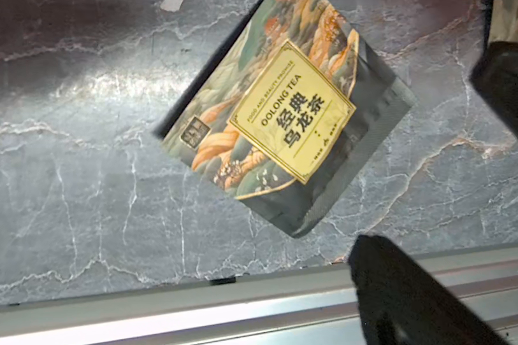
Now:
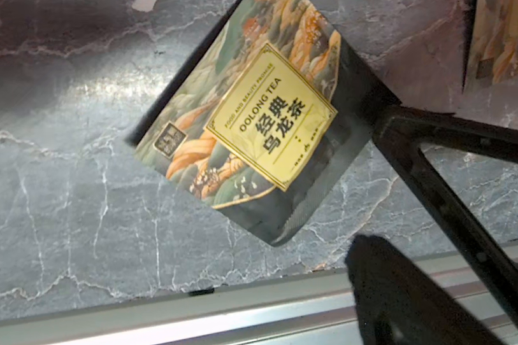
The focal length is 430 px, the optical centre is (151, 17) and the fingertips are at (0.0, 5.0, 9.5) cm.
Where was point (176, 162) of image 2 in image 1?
[201, 154]
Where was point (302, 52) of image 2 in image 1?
[321, 50]
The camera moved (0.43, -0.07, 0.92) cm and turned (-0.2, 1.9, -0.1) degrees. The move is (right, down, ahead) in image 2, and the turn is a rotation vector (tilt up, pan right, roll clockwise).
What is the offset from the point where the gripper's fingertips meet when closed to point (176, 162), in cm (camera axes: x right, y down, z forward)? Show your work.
Same point in image 1: (201, 154)
Lens distortion: small
Corrected for the turn = (201, 154) rotated by (0.2, -1.9, 0.1) degrees = (186, 152)
Shift in x = 186 - 176 = 10 px
Pixels from centre = 186 - 151 = 35 px
Depth = (focal length · move right - pixels from centre · move ahead) / shift = (430 · 0.43 - 35 · 0.92) / 10 = (184.9 - 32.2) / 10 = 152.7 / 10 = 15.3 cm
Right of the camera ≈ 0.9 cm
Down from the camera ≈ 4.8 cm
Offset = (right, down, depth) - fingertips = (0.9, 4.8, 15.3) - (0.0, 5.0, 9.5) = (0.9, -0.2, 5.8) cm
Between the fingers? no
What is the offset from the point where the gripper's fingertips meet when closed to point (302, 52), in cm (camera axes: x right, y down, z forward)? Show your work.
Same point in image 1: (321, 50)
Lens distortion: small
Corrected for the turn = (321, 50) rotated by (0.2, -1.9, 0.1) degrees = (305, 48)
Shift in y = 48 - 52 = -4 px, too small to triangulate
Depth by eye ≈ 16.2 cm
Right of the camera = (x - centre x) · depth / focal length = (302 - 151) · 16.2 / 430 = 5.7 cm
Down from the camera = (y - centre y) · depth / focal length = (52 - 17) · 16.2 / 430 = 1.3 cm
Offset = (right, down, depth) - fingertips = (5.7, 1.3, 16.2) - (0.0, 5.0, 9.5) = (5.7, -3.7, 6.7) cm
Between the fingers? no
